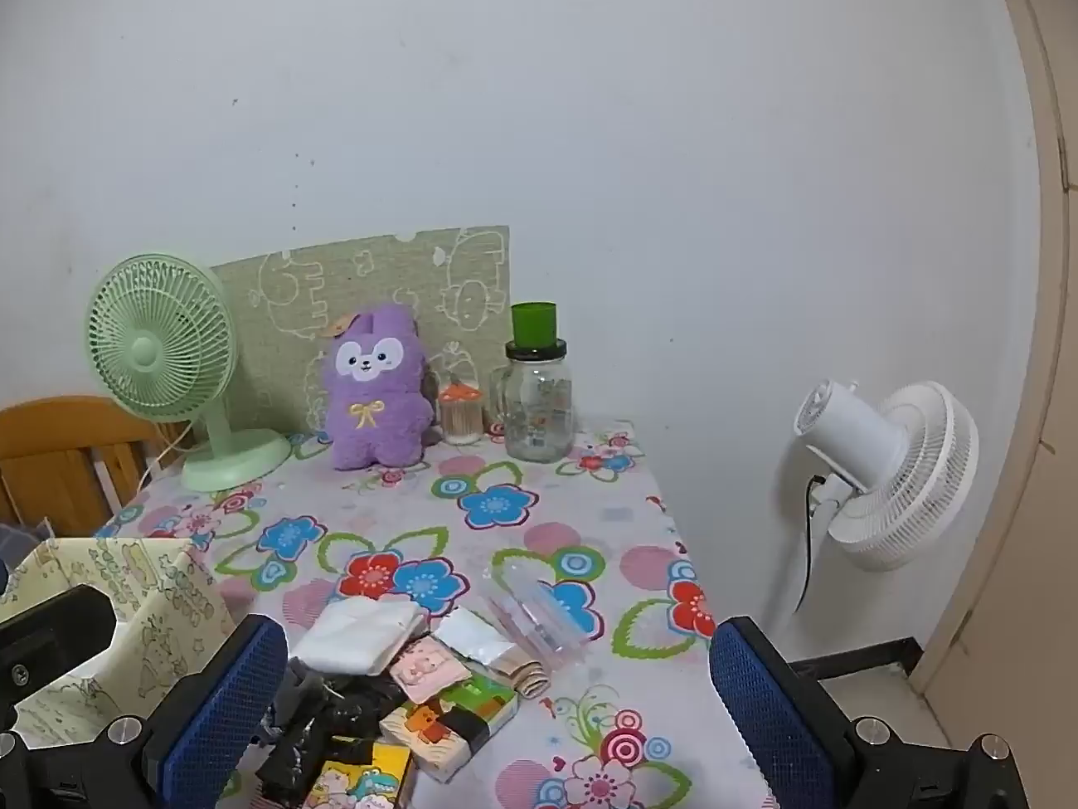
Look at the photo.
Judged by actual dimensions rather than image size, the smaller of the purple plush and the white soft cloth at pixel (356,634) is the white soft cloth.
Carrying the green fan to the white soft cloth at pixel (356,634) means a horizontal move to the right in the frame.
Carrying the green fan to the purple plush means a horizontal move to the right in the frame.
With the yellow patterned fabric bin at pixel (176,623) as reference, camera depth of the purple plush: farther.
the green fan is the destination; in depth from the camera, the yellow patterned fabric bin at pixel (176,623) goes farther
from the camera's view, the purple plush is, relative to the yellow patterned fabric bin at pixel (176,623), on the right.
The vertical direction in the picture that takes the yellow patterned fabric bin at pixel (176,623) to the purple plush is up.
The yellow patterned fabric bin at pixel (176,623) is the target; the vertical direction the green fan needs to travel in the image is down.
